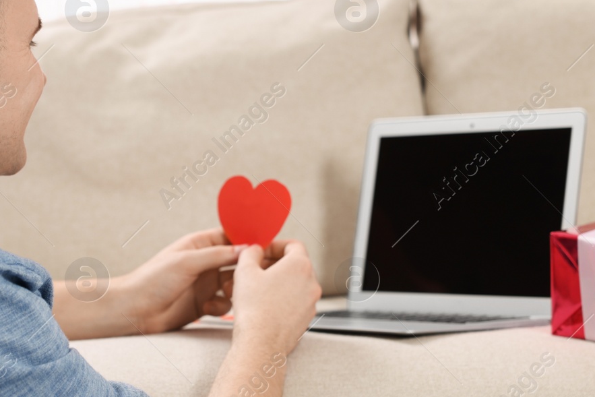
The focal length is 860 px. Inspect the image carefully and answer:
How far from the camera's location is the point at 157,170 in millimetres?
1389

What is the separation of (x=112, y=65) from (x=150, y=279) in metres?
0.50

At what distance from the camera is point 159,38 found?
1.50 metres

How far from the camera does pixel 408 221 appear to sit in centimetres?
135

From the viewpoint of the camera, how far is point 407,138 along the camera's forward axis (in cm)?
139

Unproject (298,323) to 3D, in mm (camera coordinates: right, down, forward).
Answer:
(1, 137, 958)

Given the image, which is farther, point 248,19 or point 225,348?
point 248,19

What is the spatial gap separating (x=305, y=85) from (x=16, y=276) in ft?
2.97

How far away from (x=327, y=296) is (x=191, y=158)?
322mm

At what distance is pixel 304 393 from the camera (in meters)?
0.91

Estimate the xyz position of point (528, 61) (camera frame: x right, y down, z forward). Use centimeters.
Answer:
(39, -23, 147)

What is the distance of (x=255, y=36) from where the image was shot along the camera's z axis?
1.46m

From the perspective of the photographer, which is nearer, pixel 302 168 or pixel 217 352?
pixel 217 352

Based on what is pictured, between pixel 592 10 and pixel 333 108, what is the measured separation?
0.47 meters

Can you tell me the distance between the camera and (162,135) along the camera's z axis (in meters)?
1.40

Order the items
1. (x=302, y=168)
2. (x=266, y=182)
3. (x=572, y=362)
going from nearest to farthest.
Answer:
(x=572, y=362), (x=266, y=182), (x=302, y=168)

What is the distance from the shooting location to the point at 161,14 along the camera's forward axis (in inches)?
61.1

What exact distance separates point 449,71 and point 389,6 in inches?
6.2

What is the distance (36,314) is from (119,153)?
32.6 inches

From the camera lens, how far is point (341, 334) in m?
1.12

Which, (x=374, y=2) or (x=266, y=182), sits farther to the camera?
(x=374, y=2)

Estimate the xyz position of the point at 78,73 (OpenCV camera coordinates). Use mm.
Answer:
(-374, -213, 1433)

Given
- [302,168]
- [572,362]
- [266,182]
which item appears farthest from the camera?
[302,168]
